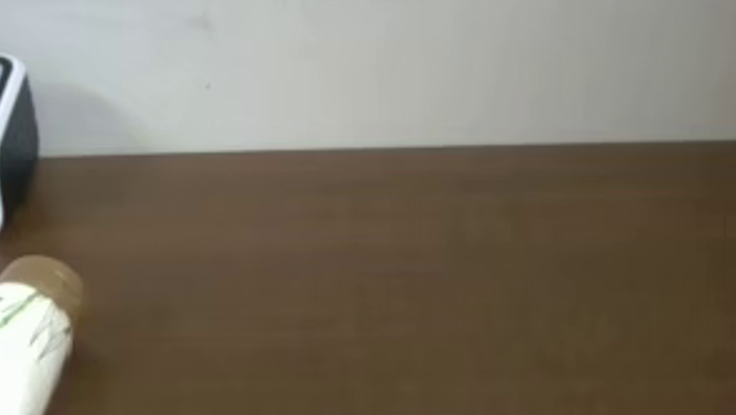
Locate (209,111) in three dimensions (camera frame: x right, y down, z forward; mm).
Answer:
(-123, -74, 618)

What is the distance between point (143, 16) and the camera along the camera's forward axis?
1.907 feet

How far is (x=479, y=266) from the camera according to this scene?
0.481 m

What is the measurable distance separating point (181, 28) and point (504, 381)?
353 millimetres

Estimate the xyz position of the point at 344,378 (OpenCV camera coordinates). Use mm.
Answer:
(-12, 82, 385)

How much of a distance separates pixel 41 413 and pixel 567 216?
13.67 inches

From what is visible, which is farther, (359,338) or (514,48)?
(514,48)

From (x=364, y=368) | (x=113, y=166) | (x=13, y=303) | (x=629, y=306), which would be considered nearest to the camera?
(x=13, y=303)

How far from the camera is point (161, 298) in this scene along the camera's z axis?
0.445 m

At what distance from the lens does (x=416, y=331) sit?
42.0cm

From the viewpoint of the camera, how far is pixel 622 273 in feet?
1.560

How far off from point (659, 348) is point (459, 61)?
10.97 inches

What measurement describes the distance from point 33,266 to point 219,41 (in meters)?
0.263

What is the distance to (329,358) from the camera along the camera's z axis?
1.307 ft

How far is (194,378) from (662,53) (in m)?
0.427

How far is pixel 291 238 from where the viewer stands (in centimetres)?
50.7

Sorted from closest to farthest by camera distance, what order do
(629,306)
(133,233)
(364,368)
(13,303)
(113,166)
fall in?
1. (13,303)
2. (364,368)
3. (629,306)
4. (133,233)
5. (113,166)

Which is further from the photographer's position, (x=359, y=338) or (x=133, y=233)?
(x=133, y=233)

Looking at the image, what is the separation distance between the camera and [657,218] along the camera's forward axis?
21.13 inches

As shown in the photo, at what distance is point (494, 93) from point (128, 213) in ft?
0.933

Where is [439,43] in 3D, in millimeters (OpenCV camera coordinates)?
(50, -118, 605)

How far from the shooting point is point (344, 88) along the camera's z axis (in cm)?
61.7

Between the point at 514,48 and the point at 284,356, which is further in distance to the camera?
the point at 514,48
